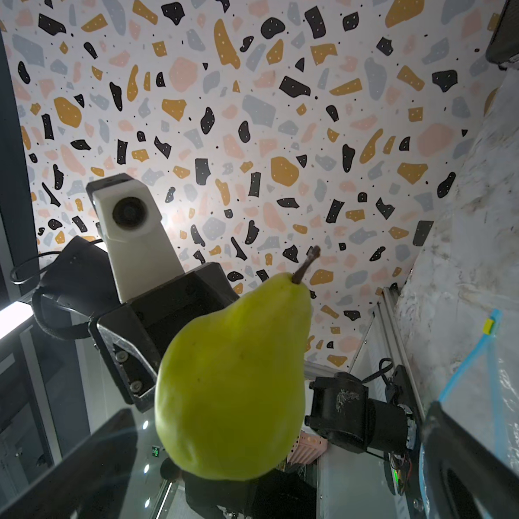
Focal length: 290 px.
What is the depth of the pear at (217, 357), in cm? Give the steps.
Actual span: about 5.4 cm
Edge pixels: (165, 353), (303, 366)
Span in pixels = sqrt((303 - 165)^2 + (366 - 353)^2) = 139 px
Distance = focal length * actual span / span in pixels = 290 * 5.4 / 139 = 11.3 cm
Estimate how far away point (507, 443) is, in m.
0.28
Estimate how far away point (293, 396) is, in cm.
11.4
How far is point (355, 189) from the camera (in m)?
0.61
